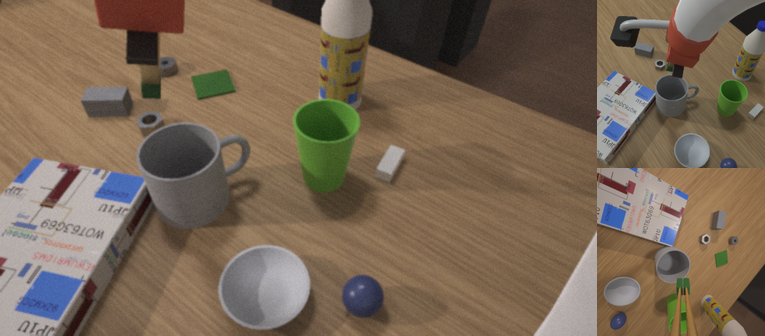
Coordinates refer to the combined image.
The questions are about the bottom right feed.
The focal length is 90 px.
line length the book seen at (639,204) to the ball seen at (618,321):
12.6 inches.
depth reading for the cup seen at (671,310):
9.8 inches.
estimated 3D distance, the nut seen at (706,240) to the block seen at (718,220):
3.0 inches.
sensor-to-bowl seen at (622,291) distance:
10.3 inches.
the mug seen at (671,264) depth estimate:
11.7 inches.
